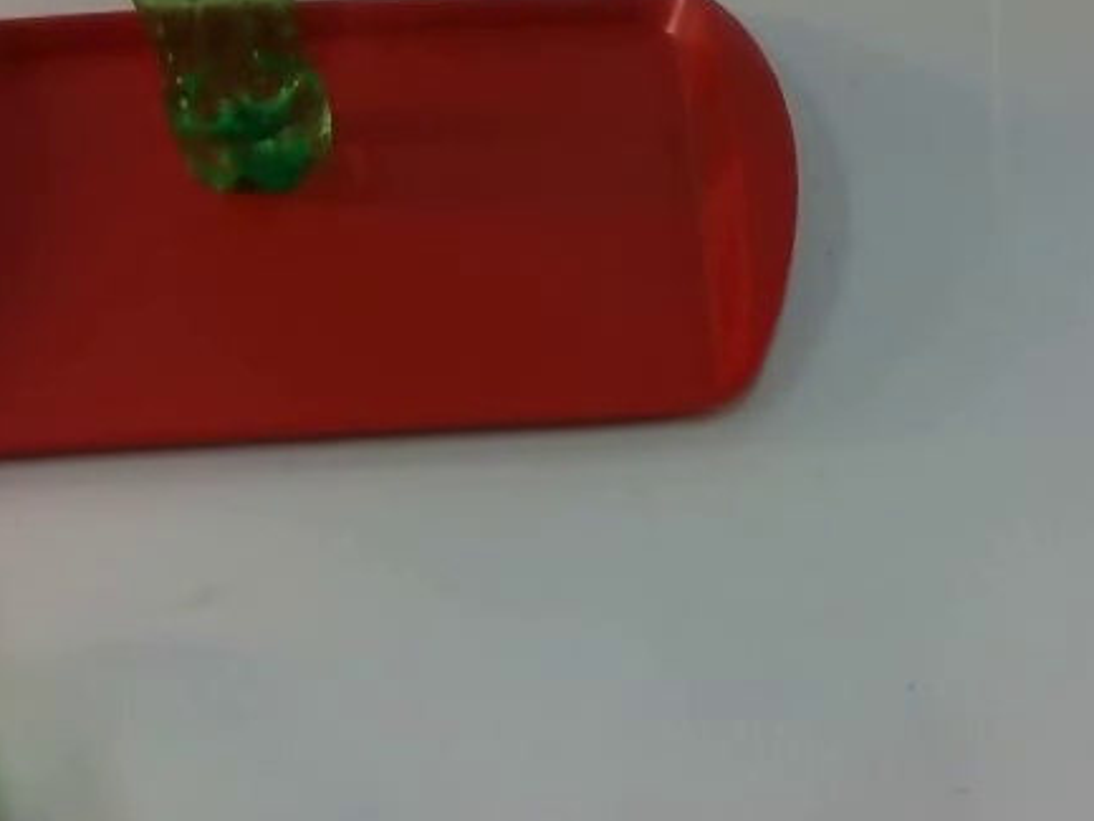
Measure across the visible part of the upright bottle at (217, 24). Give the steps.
Actual span: about 5.2 cm
Endpoints: (154, 40), (293, 5)
Span in the image = sqrt((293 - 154)^2 + (40 - 5)^2) = 143 px
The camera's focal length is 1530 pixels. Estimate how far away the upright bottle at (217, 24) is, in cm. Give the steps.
Depth = focal length * actual span / span in the image = 1530 * 5.2 / 143 = 55.6 cm
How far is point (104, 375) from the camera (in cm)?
55.3
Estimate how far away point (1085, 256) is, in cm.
58.0
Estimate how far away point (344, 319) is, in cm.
56.8
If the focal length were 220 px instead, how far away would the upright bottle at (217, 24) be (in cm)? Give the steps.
Depth = focal length * actual span / span in the image = 220 * 5.2 / 143 = 8.0 cm
